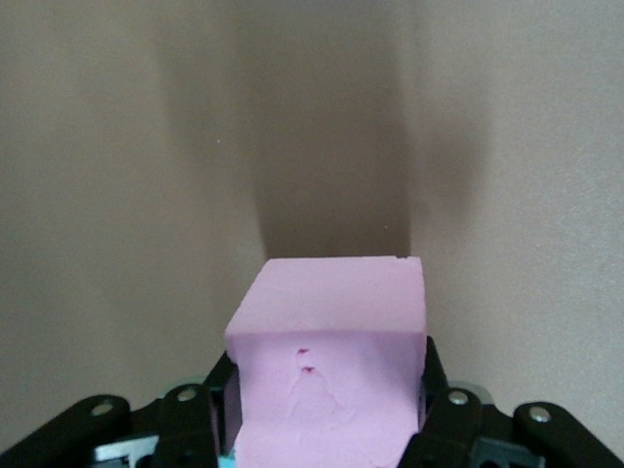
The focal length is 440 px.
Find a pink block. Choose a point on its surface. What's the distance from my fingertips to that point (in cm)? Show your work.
Where the fingertips would meet: at (334, 370), depth ≈ 16.4 cm
Pink block: at (325, 336), depth ≈ 12.7 cm
Ahead = object depth - fingertip depth = 12.7 - 16.4 = -3.7 cm
Right of the fingertips ≈ 0.0 cm
Down from the fingertips ≈ -2.4 cm
Distance = sqrt(ahead^2 + right^2 + down^2) = sqrt((-3.7)^2 + 0.0^2 + (-2.4)^2) = 4.4 cm
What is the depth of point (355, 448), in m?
0.135
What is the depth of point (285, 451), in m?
0.136
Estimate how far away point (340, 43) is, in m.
0.184
